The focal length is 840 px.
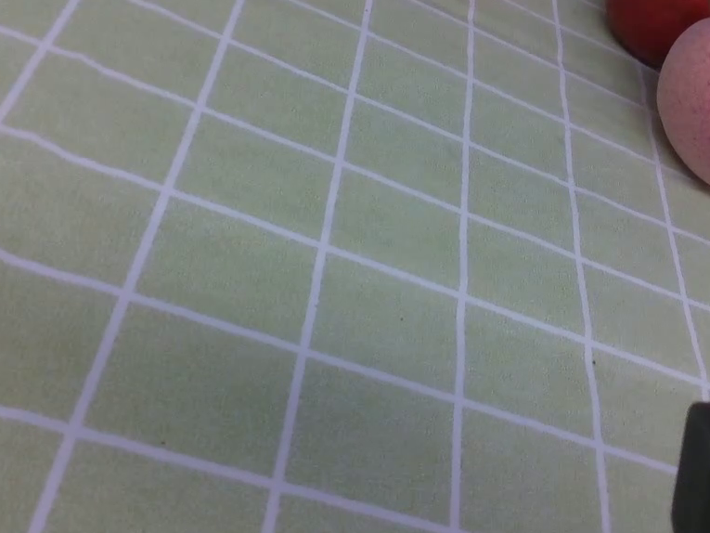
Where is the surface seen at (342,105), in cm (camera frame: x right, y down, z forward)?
(-0.5, -5.7, 29.8)

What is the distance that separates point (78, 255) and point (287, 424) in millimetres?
67

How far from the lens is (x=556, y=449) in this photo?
0.785ft

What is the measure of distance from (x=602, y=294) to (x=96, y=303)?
0.171 meters

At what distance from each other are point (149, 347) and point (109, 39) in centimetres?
11.3

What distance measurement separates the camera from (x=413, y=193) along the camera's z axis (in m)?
0.284

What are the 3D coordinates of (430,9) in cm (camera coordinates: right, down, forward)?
(3.3, -11.2, 36.3)

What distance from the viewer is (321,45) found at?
0.313 metres

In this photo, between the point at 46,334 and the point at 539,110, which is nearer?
the point at 46,334

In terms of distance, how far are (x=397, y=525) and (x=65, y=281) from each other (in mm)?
100

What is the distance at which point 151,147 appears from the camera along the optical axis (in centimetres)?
24.8

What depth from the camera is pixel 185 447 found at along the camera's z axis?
196 mm

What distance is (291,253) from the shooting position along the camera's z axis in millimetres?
245

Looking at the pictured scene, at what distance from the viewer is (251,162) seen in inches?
10.26

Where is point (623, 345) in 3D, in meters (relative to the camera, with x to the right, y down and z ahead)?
(0.091, 0.027, 0.280)

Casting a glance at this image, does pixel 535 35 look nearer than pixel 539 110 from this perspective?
No

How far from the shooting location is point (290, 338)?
0.743 ft

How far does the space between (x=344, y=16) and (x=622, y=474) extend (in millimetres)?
201

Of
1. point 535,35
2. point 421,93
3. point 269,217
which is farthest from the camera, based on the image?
point 535,35

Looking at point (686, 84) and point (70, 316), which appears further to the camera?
point (686, 84)

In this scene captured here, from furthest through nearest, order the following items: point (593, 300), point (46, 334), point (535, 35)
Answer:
point (535, 35), point (593, 300), point (46, 334)

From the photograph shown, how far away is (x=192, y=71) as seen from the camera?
27.5 cm

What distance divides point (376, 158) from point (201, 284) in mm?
89
